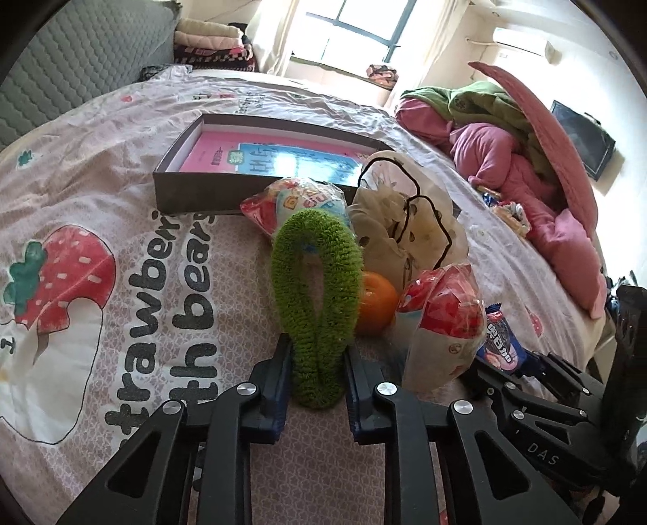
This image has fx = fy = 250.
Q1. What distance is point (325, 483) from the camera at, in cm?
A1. Close to 7.9 cm.

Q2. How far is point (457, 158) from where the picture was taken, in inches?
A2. Close to 25.9 in.

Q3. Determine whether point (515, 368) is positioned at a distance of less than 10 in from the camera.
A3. Yes

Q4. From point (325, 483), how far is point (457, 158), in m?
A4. roughly 0.871 m

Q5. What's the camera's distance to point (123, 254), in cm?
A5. Roughly 11.5 cm from the viewpoint.

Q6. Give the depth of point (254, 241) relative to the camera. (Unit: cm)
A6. Depth: 15.7 cm.

